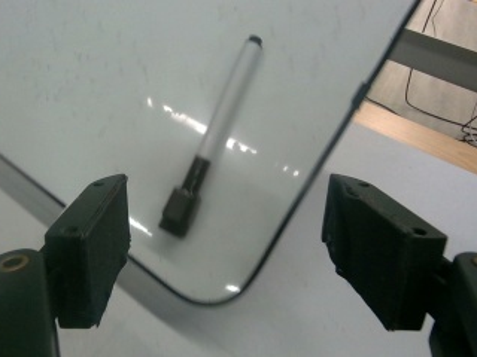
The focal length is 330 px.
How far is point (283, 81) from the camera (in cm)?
18.2
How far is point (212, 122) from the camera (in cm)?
18.9
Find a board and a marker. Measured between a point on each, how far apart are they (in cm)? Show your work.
Board: at (67, 73), depth ≈ 22.7 cm
Marker: at (215, 137), depth ≈ 18.6 cm
Difference in the image plane ≈ 11.3 cm
Depth difference = 22.7 − 18.6 = 4.1 cm
Distance = √(difference in the image plane² + depth difference²) = √(11.3² + 4.1²) = 12.0 cm
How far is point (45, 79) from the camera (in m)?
0.232
